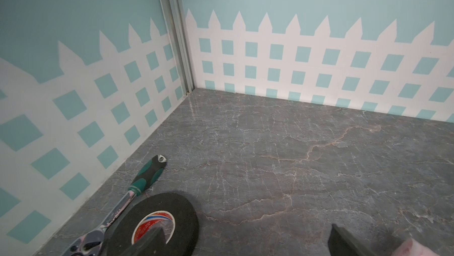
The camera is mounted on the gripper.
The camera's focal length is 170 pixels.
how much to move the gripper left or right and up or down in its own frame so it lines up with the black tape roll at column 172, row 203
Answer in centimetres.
left by 8.7, down by 6.5
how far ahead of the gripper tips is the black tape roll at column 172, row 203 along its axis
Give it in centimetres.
9.0
